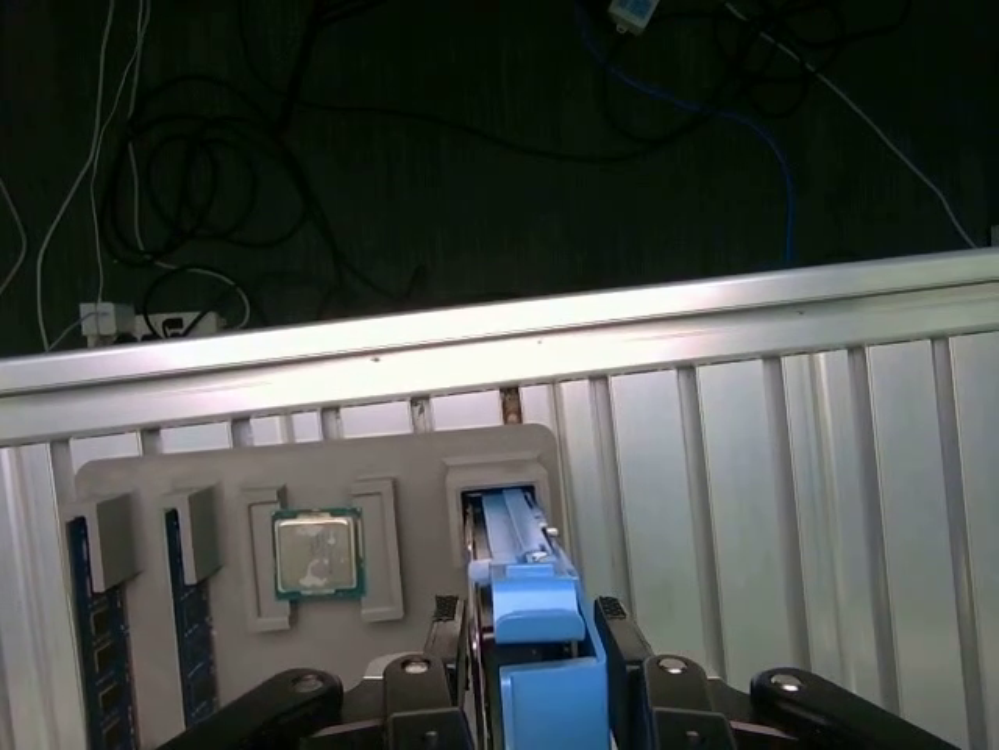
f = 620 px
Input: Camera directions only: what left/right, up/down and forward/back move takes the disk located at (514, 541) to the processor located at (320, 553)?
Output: 78 millimetres to the left / 27 millimetres down / 84 millimetres forward
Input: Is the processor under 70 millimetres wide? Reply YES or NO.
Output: YES
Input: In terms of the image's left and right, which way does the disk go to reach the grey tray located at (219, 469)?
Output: left
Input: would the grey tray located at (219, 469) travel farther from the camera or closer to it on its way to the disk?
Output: closer
